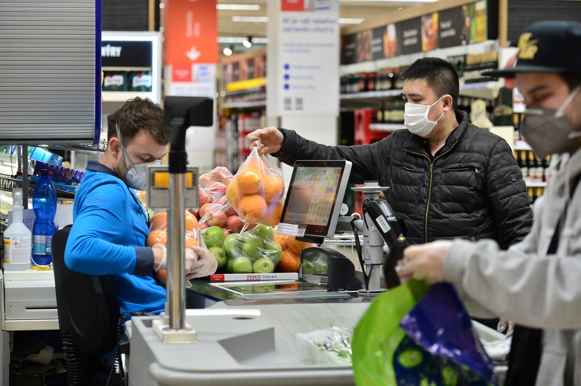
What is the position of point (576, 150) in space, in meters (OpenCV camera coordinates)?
(0.58, -0.09, 1.45)

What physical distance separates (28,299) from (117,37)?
2.68 metres

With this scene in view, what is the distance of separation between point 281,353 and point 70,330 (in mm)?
1077

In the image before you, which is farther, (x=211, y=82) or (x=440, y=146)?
(x=211, y=82)

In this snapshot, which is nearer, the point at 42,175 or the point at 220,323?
the point at 220,323

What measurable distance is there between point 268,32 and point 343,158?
6.36 m

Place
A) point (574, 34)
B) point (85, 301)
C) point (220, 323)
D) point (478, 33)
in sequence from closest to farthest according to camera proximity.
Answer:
point (574, 34) < point (220, 323) < point (85, 301) < point (478, 33)

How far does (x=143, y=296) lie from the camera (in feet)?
8.66

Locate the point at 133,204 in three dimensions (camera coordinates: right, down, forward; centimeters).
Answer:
(-58, 4, 264)

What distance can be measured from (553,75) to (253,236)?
5.82 feet

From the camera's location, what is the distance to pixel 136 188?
271cm

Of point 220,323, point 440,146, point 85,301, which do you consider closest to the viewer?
point 220,323

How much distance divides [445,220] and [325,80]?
5630mm

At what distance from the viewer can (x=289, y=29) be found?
8328 mm

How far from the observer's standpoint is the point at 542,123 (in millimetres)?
1439

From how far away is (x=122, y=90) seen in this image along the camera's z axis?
17.6 feet

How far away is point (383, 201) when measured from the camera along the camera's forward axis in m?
2.43

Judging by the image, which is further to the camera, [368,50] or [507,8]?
[368,50]

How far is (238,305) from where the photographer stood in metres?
2.40

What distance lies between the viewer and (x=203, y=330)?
1834 millimetres

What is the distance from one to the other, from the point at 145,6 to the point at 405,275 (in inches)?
207

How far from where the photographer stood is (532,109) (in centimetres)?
146

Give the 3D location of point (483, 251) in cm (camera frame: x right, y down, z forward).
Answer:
(36, 11, 135)
